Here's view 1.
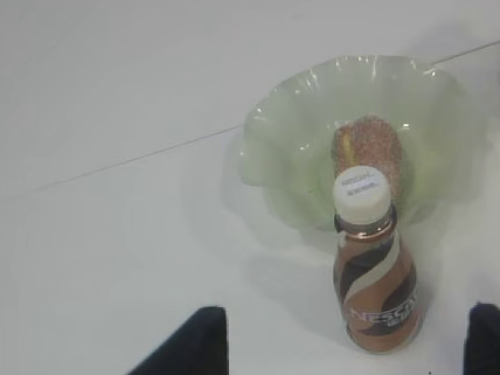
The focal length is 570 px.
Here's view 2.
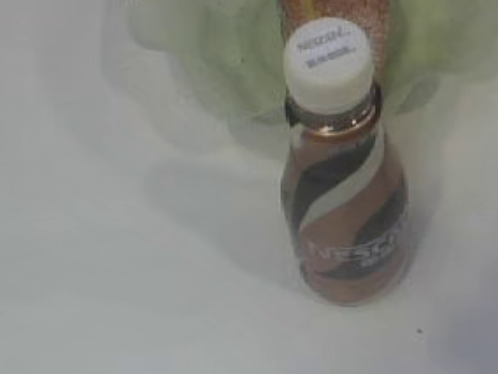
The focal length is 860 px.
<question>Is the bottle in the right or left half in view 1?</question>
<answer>right</answer>
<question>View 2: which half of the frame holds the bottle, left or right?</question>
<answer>right</answer>
